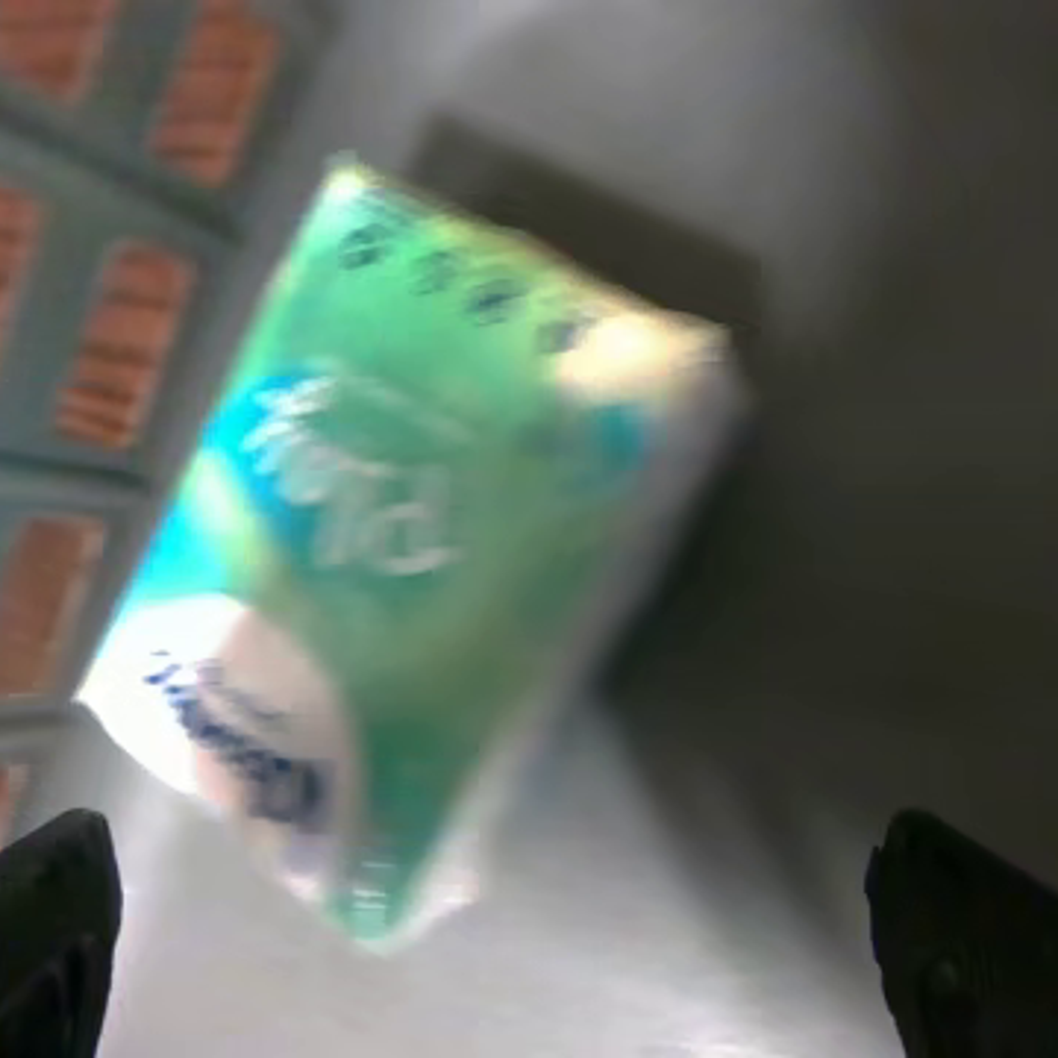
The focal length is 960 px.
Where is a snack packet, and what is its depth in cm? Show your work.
Position in the image: (468, 427)
Edge pixels: (245, 835), (553, 257)
Apparent span = √((553 − 245)² + (835 − 257)²) = 655 px
Physical span ≈ 6.9 cm
Depth = focal length × physical span / apparent span = 960 × 6.9 / 655 = 10.1 cm
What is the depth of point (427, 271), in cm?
10.0
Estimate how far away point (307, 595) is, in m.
0.102
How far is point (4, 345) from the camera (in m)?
0.108
